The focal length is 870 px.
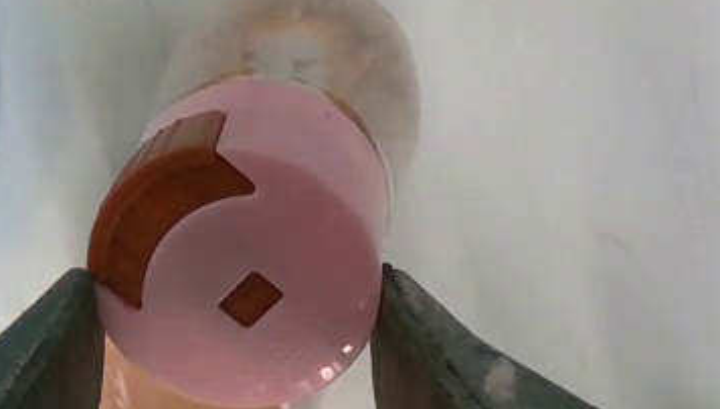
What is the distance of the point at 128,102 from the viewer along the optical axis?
0.347 metres

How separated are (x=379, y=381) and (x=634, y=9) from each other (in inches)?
8.54

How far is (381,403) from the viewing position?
0.132 metres

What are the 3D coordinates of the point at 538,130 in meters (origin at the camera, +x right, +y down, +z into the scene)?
(0.063, -0.027, 0.324)

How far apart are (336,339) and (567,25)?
0.210m

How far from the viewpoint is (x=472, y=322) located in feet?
1.135

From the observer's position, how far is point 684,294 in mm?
330

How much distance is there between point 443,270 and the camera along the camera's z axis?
0.342m

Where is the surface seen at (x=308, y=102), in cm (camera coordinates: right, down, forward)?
(-0.9, -1.7, 14.2)

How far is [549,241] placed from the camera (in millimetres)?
333

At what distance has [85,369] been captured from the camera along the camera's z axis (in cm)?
11.5

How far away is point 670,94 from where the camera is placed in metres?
0.314

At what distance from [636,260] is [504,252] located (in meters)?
0.046

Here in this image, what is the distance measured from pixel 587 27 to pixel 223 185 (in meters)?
0.219

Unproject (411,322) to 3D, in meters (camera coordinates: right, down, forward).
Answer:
(0.006, 0.016, 0.117)

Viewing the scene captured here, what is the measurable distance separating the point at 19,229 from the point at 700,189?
27.3 centimetres

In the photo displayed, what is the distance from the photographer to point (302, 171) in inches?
4.97
